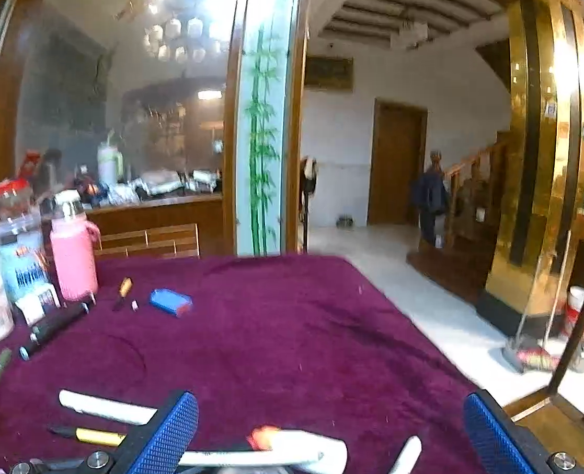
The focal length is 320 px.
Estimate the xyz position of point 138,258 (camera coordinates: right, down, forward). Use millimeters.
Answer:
(-357, 36, 688)

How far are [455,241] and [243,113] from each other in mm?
2722

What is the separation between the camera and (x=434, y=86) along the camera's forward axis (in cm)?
449.0

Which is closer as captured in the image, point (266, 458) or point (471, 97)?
point (266, 458)

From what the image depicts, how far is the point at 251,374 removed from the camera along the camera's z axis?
0.306 metres

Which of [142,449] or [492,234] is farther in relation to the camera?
[492,234]

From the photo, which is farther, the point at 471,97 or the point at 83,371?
the point at 471,97

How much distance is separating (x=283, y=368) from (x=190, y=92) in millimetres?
1318

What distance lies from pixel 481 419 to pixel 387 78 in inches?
208.04

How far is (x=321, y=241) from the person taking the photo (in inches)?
156.27

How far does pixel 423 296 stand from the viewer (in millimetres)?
2328

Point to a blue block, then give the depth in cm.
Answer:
[170,300], 45.2 cm

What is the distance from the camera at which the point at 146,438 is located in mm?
71

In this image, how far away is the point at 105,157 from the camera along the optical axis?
4.112 ft

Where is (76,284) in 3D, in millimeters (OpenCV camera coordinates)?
(-383, 63, 471)

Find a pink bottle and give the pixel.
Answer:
[73,256]

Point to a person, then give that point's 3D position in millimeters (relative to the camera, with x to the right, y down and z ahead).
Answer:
(432, 198), at (1348, -415, 2915)

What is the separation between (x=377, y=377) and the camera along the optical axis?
29.5 centimetres

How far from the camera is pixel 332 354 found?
1.116 ft

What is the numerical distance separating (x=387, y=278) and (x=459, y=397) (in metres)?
2.599
